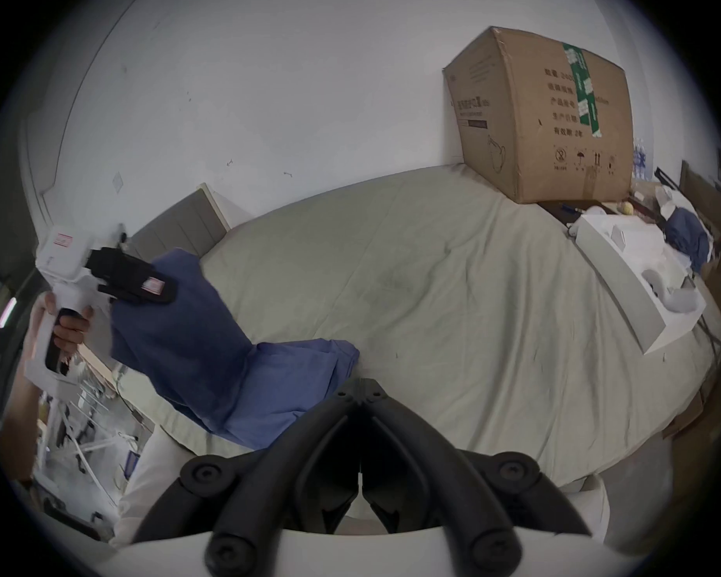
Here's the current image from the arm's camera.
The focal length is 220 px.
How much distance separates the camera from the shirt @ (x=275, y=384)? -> The shirt @ (x=275, y=384) sits about 25.6 cm away.
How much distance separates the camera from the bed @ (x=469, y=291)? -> The bed @ (x=469, y=291) sits about 31.6 cm away.
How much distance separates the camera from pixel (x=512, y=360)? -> Pixel (x=512, y=360) sits about 21.4 cm away.
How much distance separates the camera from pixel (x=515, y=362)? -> Pixel (x=515, y=362) sits about 21.1 cm away.
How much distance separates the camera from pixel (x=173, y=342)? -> Pixel (x=173, y=342) sits about 18.3 cm away.
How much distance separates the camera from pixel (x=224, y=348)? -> Pixel (x=224, y=348) sits about 25.6 cm away.
